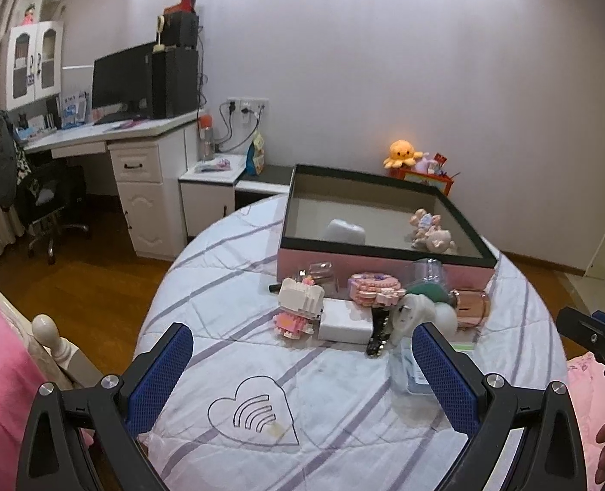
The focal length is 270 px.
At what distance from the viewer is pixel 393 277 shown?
0.26 m

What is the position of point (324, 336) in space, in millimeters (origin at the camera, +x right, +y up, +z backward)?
(20, -83, -230)

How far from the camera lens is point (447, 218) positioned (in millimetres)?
409

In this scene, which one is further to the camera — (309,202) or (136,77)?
(136,77)

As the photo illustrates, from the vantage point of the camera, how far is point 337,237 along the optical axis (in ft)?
0.95

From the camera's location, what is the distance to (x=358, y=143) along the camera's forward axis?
138.1 cm

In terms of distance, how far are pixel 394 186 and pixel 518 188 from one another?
164.7 centimetres

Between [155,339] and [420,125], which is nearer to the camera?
[155,339]

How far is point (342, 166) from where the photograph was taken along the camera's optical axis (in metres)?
1.46

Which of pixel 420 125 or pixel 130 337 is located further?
pixel 420 125

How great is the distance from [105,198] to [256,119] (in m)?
1.42

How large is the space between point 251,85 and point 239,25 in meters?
0.38

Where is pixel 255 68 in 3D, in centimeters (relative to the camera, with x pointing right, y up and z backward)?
(-25.2, 95.0, -117.8)

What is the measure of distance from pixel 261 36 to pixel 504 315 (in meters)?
1.51

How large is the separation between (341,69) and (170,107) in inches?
34.74

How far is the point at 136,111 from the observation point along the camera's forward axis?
115.6 cm

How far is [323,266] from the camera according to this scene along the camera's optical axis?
26.0cm

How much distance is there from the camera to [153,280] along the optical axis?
1.19 metres

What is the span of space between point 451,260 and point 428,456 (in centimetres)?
21.0

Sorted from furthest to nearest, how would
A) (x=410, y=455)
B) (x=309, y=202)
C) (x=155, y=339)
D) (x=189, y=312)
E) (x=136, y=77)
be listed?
(x=136, y=77), (x=309, y=202), (x=189, y=312), (x=155, y=339), (x=410, y=455)

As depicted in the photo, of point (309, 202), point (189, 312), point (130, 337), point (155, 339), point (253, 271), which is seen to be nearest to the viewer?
point (155, 339)

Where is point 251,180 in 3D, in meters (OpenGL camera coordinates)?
(-0.253, 0.325, -1.280)

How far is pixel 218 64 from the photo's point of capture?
1.16m
